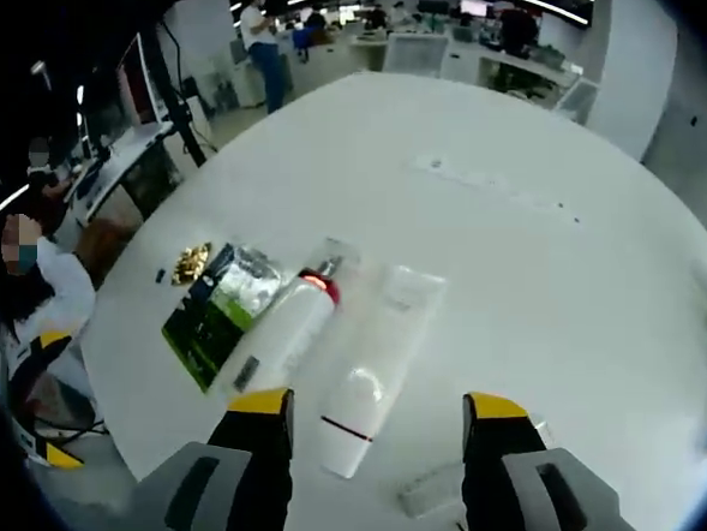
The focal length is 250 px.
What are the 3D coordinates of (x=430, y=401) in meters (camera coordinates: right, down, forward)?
(0.061, 0.110, 0.177)

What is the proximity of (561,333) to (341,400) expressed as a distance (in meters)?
0.219

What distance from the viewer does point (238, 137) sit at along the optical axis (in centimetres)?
52.7

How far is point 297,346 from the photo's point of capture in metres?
0.191

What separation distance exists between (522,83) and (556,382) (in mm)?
3416

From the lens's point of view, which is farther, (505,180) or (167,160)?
(167,160)

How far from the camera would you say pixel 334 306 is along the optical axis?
0.219m

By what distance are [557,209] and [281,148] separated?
0.486 metres

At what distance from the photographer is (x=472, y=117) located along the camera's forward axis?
0.453 meters

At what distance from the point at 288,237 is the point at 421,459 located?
0.886 feet

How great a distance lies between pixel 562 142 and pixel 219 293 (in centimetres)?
73.2

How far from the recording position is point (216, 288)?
0.872 feet

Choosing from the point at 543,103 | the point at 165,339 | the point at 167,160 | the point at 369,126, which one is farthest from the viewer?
the point at 543,103

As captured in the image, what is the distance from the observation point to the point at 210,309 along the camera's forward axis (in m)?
0.252

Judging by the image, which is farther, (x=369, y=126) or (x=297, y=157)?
(x=369, y=126)

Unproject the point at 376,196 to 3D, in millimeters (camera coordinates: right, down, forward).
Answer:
(29, -89, 319)

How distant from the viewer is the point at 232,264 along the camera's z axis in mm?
283

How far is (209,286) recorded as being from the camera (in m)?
0.270

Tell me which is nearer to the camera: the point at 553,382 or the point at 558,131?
the point at 553,382

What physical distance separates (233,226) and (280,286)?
0.142 metres

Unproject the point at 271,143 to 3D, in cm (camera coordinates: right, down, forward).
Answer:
(-17.1, -25.2, 46.2)

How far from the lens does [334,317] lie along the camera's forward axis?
0.760 ft

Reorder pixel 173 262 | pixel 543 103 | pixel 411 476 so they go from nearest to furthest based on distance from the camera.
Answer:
pixel 411 476 < pixel 173 262 < pixel 543 103
